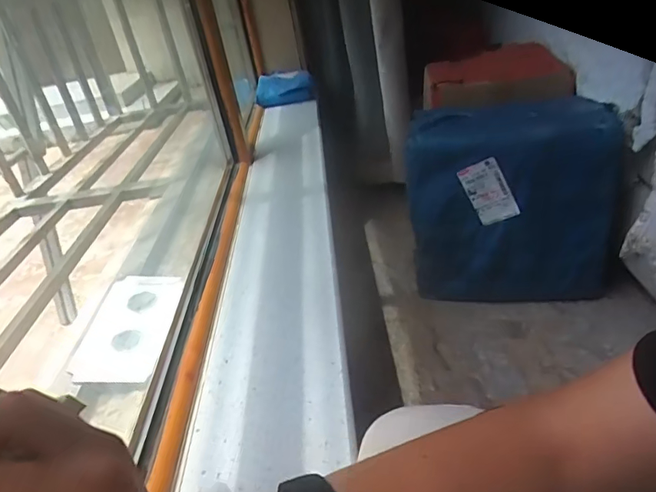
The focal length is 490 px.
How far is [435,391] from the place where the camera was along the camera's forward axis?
877mm

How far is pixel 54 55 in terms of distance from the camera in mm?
1229

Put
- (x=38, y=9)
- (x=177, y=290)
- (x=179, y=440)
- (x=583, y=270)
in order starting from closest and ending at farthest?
(x=179, y=440) < (x=177, y=290) < (x=583, y=270) < (x=38, y=9)

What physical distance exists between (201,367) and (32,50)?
1.098 meters

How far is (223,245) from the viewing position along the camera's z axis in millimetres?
724

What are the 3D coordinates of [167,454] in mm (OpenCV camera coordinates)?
(-141, 182, 425)

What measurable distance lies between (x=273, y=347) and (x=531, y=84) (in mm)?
849

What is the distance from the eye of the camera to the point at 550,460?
0.866 ft

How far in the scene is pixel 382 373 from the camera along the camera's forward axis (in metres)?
0.928

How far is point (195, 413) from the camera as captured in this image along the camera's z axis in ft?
1.548

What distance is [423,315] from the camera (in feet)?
3.479

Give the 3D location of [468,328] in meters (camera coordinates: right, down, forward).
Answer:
(0.288, 0.169, 0.993)

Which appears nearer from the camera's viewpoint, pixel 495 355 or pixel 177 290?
pixel 177 290

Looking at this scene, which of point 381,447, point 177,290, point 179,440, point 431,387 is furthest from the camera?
point 431,387

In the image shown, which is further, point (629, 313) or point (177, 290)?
point (629, 313)

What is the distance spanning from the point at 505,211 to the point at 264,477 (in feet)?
2.313

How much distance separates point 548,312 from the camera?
1007mm

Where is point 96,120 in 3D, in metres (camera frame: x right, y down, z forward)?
(-0.672, -0.364, 1.410)

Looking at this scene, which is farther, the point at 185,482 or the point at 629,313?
the point at 629,313

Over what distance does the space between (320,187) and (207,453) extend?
510mm

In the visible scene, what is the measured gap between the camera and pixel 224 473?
416 mm

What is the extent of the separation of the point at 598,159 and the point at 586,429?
72.6 centimetres

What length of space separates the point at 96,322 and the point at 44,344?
136.6 centimetres
